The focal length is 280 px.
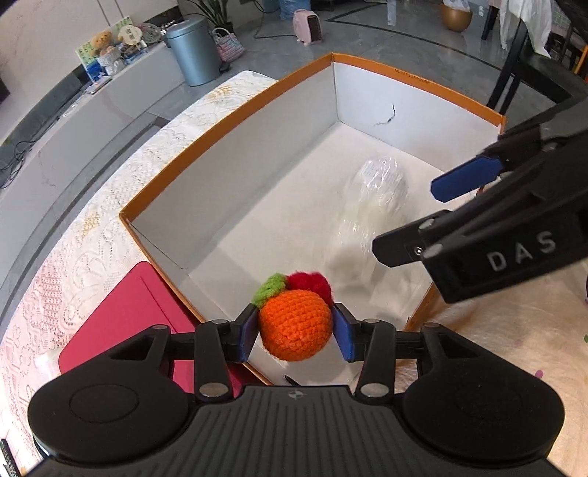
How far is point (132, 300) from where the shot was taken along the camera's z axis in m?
0.13

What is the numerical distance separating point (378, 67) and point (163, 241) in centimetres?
28.1

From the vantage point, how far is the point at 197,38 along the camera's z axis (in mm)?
1086

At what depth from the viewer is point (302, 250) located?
261 mm

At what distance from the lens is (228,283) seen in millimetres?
254

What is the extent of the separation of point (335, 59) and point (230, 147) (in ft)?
0.53

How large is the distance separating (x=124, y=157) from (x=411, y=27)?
2.19 metres

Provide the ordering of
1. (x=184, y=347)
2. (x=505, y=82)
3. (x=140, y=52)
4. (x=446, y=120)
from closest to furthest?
(x=184, y=347) < (x=446, y=120) < (x=505, y=82) < (x=140, y=52)

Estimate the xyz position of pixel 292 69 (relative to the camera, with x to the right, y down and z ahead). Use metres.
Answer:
(-0.019, -0.932, 1.240)

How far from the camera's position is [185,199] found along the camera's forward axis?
240 millimetres

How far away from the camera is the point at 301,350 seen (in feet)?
0.36

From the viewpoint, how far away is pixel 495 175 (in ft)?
0.40

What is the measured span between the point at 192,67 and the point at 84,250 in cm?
139.0

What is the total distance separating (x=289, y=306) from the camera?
11.6 centimetres

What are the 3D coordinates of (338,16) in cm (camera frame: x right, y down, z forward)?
(35.4, -191.9, 167.8)

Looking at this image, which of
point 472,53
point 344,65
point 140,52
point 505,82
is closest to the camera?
point 344,65

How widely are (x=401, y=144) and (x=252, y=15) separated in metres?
2.25

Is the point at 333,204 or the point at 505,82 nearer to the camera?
the point at 333,204

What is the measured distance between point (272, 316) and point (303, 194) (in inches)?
7.71

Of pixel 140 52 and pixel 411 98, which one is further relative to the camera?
pixel 140 52

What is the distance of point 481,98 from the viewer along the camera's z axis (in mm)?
984

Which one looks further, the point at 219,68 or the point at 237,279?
the point at 219,68

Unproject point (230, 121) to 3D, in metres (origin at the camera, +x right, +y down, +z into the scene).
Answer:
(-0.062, -0.117, 0.235)
